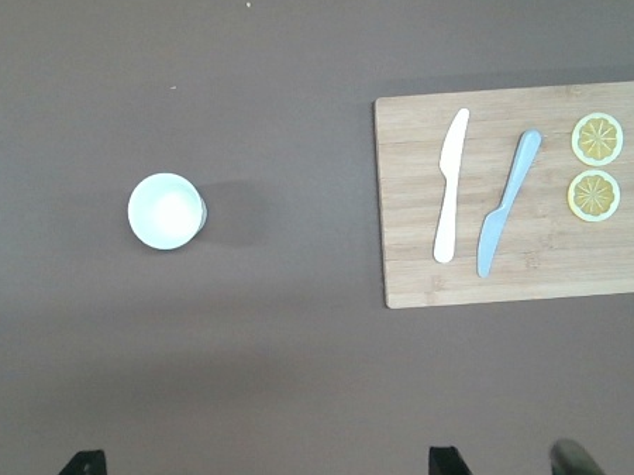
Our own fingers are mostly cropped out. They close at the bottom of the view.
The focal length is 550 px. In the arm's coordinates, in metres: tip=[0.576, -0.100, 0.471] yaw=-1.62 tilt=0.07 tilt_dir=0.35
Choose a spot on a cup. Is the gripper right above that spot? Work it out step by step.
Cup: pixel (166, 209)
Spot straight below the gripper: (302, 288)
Error right in the picture ≈ -0.139 m
Error up in the picture ≈ 0.091 m
Picture right, in the arm's axes = (cos(yaw), sin(yaw)) = (cos(-1.62), sin(-1.62)) = (-0.049, -0.999)
Picture up, in the arm's axes = (-sin(yaw), cos(yaw)) = (0.999, -0.049)
Move = error right × picture right + error up × picture up = -0.139 × (-0.049, -0.999) + 0.091 × (0.999, -0.049) = (0.098, 0.134) m
Goal = tip + move = (0.576, -0.100) + (0.098, 0.134) = (0.674, 0.034) m
Distance to move = √(0.098² + 0.134²) = 0.166 m
Lined up (within 0.02 m)? 0.166 ≥ 0.02, so no
